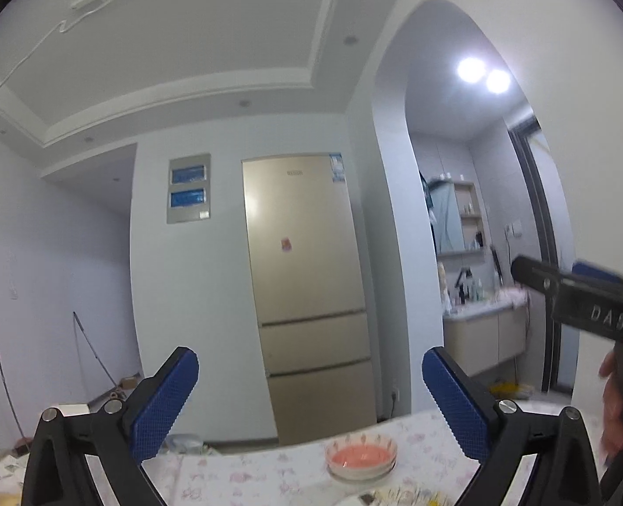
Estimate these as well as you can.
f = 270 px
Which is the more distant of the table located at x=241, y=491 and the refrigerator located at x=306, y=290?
the refrigerator
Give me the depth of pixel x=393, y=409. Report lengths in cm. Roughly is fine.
154 cm
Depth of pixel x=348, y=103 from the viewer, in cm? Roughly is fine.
189 cm
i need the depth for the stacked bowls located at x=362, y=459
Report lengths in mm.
371 mm
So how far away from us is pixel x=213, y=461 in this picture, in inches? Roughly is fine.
17 in
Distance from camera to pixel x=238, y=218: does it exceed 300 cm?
nope
